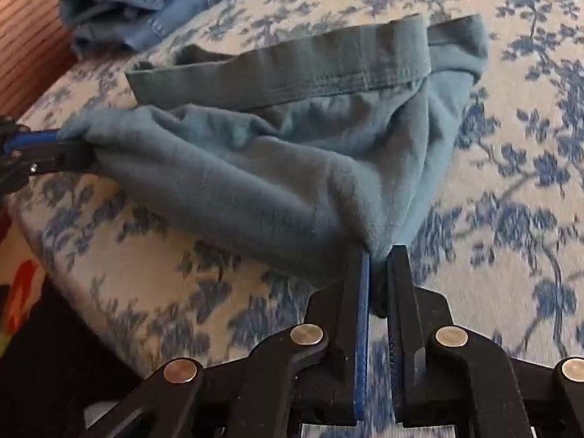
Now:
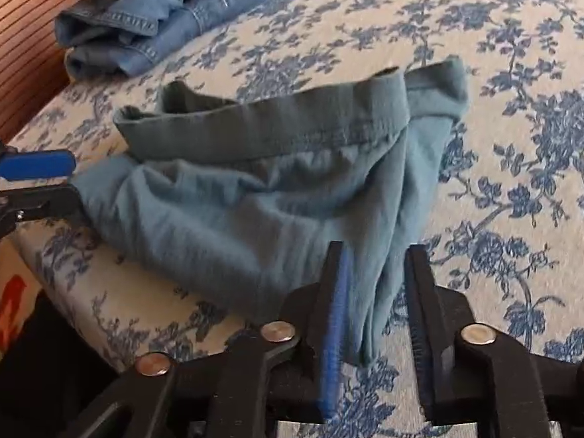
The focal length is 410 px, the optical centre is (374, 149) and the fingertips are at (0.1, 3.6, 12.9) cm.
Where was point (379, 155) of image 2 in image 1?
[401, 100]
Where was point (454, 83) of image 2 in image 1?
[474, 39]
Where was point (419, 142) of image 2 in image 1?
[440, 96]
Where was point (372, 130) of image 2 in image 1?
[395, 75]
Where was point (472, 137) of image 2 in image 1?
[493, 102]
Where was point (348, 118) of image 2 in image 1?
[369, 62]
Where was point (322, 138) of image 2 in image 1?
[341, 82]
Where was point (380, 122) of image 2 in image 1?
[403, 67]
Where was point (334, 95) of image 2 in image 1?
[355, 36]
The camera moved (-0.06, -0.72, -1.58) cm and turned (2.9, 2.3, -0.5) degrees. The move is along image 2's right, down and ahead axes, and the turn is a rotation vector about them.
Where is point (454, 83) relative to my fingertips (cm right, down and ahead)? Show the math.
In image 1: (474, 39)
Lens distortion: too large to triangulate
Depth ≈ 23.0 cm
Right of the camera = (x - centre x) × depth / focal length = (454 - 374) × 23.0 / 410 = 4.5 cm
Down from the camera = (y - centre y) × depth / focal length = (83 - 149) × 23.0 / 410 = -3.7 cm
From the fingertips = (right, down, depth) - fingertips = (4.5, -3.7, 23.0) - (0.1, 3.6, 12.9) = (4.4, -7.3, 10.1) cm
Between the fingers? no
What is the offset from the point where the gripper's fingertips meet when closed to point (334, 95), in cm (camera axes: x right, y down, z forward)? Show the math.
In image 1: (355, 36)
Lens distortion: too large to triangulate
Depth ≈ 18.8 cm
Right of the camera = (x - centre x) × depth / focal length = (334 - 374) × 18.8 / 410 = -1.8 cm
Down from the camera = (y - centre y) × depth / focal length = (95 - 149) × 18.8 / 410 = -2.5 cm
From the fingertips = (right, down, depth) - fingertips = (-1.8, -2.5, 18.8) - (0.1, 3.6, 12.9) = (-1.9, -6.1, 5.9) cm
Between the fingers? no
